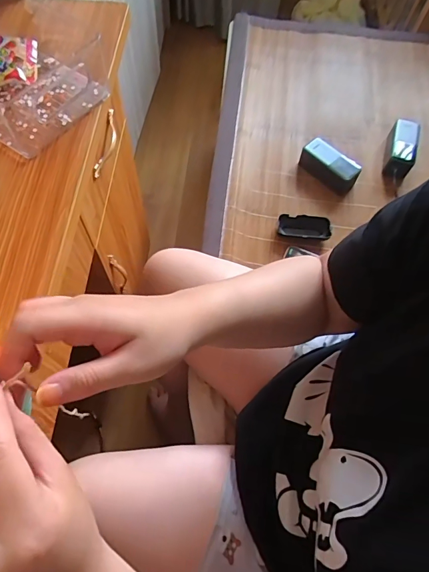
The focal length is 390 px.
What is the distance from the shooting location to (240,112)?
969mm

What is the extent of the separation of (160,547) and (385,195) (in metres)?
0.82

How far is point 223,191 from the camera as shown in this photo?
86.2 cm

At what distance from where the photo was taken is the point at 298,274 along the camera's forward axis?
42.3 centimetres

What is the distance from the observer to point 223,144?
88.6 centimetres

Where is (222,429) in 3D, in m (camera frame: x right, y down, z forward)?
(0.012, 0.227, 0.622)

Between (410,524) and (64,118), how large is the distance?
0.52 metres

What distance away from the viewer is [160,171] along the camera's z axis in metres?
1.54

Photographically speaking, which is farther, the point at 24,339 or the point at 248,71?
the point at 248,71

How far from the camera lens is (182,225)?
1.73 m

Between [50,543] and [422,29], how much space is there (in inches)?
60.08

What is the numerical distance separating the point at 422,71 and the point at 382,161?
0.38m

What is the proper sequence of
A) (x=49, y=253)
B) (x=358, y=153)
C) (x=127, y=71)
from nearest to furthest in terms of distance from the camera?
(x=49, y=253)
(x=358, y=153)
(x=127, y=71)

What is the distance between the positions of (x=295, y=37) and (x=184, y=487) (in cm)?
118.2

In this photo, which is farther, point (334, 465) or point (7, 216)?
point (7, 216)

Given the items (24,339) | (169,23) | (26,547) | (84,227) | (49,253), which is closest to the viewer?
(26,547)

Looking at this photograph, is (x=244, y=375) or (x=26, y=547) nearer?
(x=26, y=547)

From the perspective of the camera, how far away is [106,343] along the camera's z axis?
25.1cm

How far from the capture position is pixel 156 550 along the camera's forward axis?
44.2cm

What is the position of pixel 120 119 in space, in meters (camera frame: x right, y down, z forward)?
(-0.164, -0.290, 0.679)

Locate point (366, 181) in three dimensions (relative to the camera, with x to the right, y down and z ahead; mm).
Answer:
(338, -235, 899)

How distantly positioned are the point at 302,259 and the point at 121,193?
43.2 centimetres

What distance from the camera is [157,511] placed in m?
0.47
